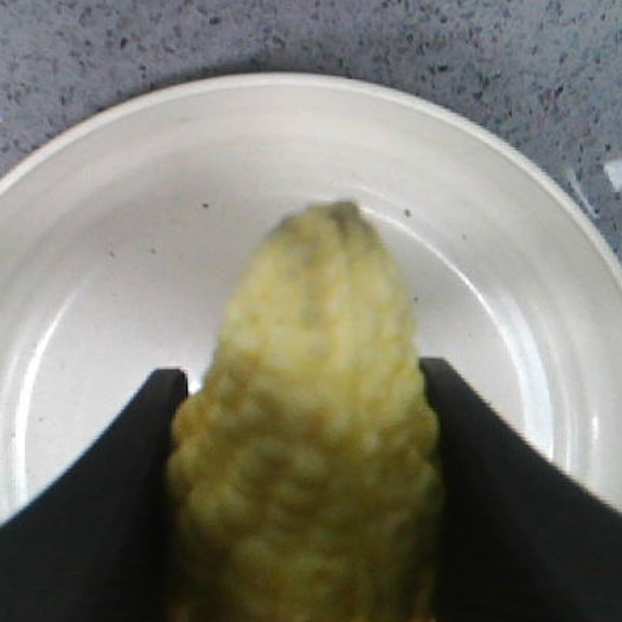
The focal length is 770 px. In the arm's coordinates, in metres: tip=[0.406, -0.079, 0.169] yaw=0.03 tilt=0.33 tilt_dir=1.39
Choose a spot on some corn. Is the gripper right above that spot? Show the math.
Corn: pixel (306, 486)
Where the gripper would land: (299, 413)
Error right in the picture ≈ -0.003 m
Error up in the picture ≈ 0.001 m
Picture right, in the arm's axes = (cos(yaw), sin(yaw)) = (cos(0.03), sin(0.03)) = (1.000, 0.030)
Picture up, in the arm's axes = (-sin(yaw), cos(yaw)) = (-0.030, 1.000)
Move = error right × picture right + error up × picture up = -0.003 × (1.000, 0.030) + 0.001 × (-0.030, 1.000) = (-0.003, 0.001) m
New position = tip + move = (0.406, -0.079) + (-0.003, 0.001) = (0.403, -0.078) m
Distance to move = √((-0.003)² + 0.001²) = 0.003 m
Lined up (within 0.02 m)? 0.003 < 0.02, so yes
